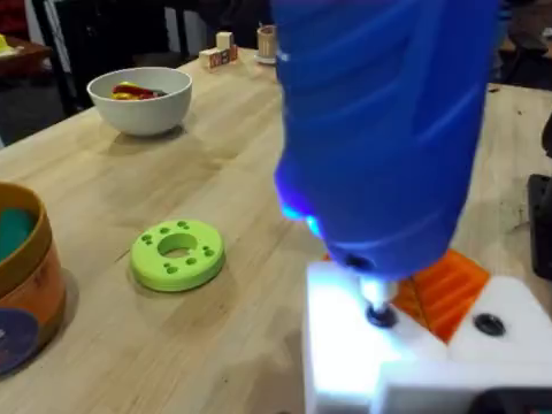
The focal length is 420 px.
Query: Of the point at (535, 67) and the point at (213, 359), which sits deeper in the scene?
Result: The point at (535, 67) lies farther out.
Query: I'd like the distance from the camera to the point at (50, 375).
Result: Somewhere near 31.7 cm.
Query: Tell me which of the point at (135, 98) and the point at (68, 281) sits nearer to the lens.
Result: The closer one is the point at (68, 281).
